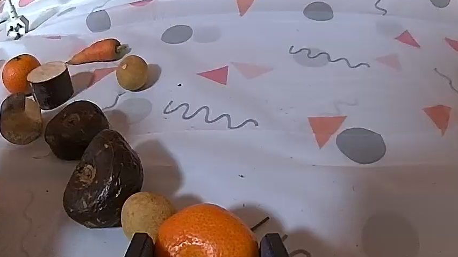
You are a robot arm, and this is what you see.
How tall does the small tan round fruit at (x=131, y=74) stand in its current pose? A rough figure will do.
around 20 millimeters
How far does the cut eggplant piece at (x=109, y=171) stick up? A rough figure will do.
around 29 millimeters
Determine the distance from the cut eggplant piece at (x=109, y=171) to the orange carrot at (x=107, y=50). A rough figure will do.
around 171 millimeters
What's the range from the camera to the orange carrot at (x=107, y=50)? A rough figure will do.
around 281 millimeters
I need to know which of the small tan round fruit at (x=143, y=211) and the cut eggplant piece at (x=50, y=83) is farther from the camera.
the cut eggplant piece
